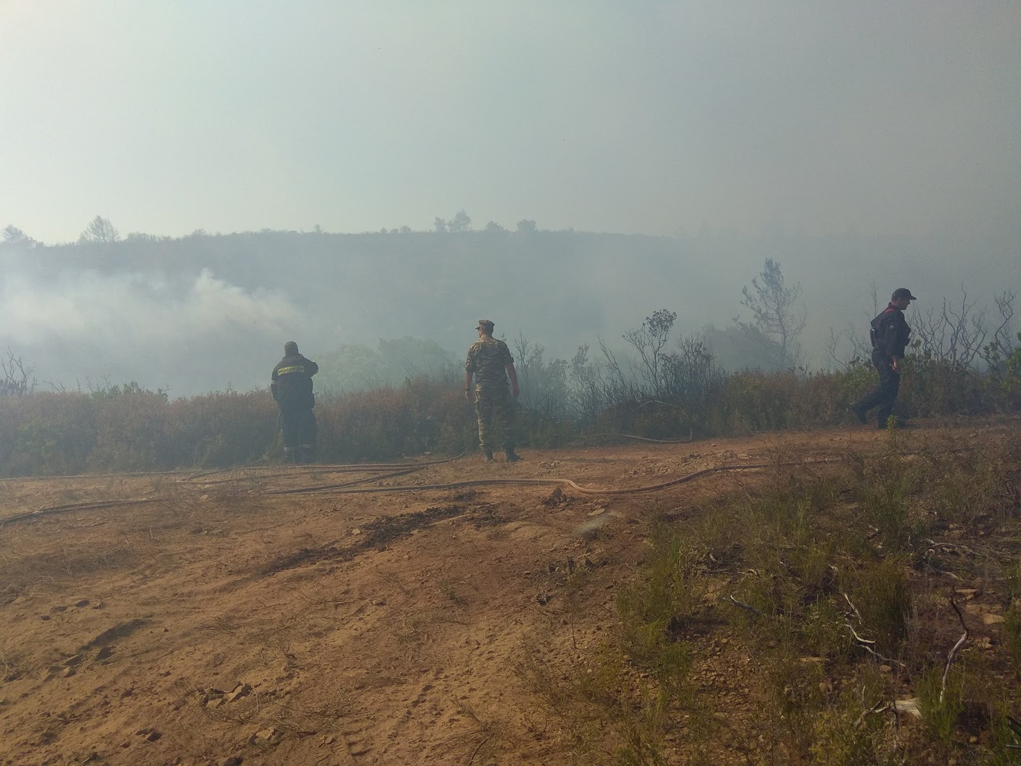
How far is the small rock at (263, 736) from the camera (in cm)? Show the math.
Edges: (248, 740), (278, 732)
Physical span ≈ 12.8 cm
Span in the image = √((278 − 248)² + (740 − 732)²) = 31 px
Focal length ≈ 660 px
Depth = focal length × physical span ÷ span in the image = 660 × 12.8 ÷ 31 = 272.5 cm
